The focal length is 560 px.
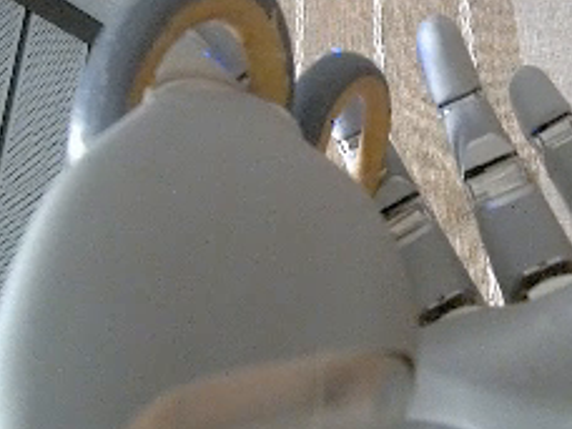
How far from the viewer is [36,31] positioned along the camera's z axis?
1.595 meters

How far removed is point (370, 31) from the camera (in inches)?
25.69

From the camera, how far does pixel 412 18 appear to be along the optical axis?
62.5 cm

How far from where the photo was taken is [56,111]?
5.356ft

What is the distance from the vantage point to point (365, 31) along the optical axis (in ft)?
2.153

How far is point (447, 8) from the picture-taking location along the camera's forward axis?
1.981 feet

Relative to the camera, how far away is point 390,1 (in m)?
0.646

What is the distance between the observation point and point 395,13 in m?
0.639
